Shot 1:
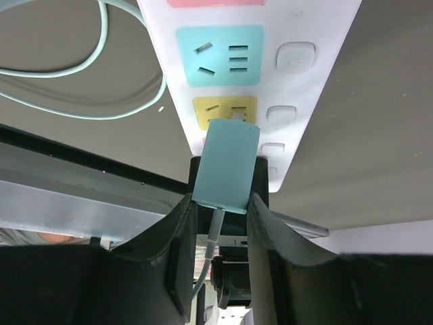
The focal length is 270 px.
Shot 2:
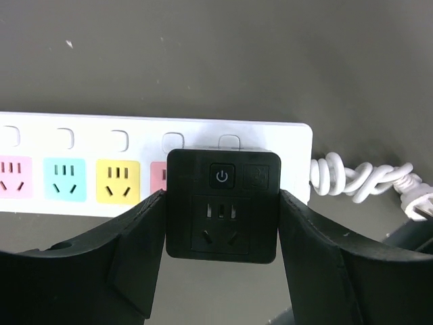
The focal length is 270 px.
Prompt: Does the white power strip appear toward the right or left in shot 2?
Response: left

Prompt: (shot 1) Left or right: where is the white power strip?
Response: right

